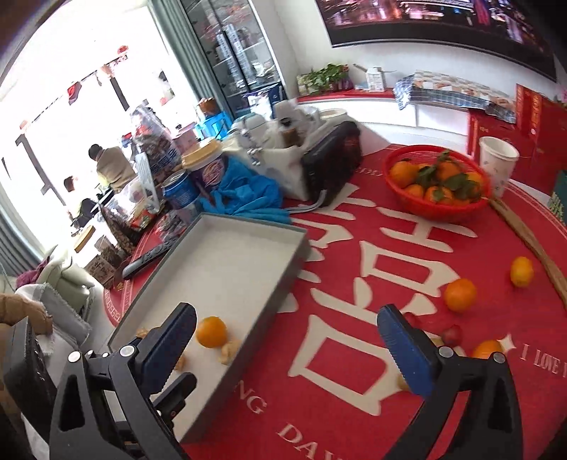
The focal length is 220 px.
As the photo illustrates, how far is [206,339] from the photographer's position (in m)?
0.204

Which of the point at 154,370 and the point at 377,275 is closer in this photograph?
the point at 154,370

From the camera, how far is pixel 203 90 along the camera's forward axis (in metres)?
1.928

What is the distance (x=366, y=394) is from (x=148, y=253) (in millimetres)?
435

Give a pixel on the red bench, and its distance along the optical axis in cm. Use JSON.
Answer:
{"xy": [354, 406], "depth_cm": 14.6}

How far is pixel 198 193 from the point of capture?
37.0cm

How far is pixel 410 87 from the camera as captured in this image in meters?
0.942

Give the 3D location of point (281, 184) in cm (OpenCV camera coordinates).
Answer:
(-0.7, -9.4, 35.0)

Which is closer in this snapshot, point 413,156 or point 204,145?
point 413,156

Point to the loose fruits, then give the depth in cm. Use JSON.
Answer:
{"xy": [459, 294], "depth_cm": 15.2}

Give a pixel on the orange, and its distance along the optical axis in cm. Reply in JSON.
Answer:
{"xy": [211, 331], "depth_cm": 20.8}

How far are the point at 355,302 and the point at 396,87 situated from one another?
62.99 inches

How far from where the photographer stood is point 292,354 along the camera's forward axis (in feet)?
0.659

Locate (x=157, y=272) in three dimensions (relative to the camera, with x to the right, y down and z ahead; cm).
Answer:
(-20.5, 4.9, 30.4)

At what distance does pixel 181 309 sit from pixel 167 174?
52.5 centimetres

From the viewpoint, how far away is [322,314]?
22.1cm

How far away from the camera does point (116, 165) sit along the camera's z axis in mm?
1519

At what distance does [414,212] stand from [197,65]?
2.692m

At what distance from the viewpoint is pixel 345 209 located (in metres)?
0.319

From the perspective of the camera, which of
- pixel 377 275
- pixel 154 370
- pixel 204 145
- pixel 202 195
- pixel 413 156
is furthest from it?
pixel 202 195
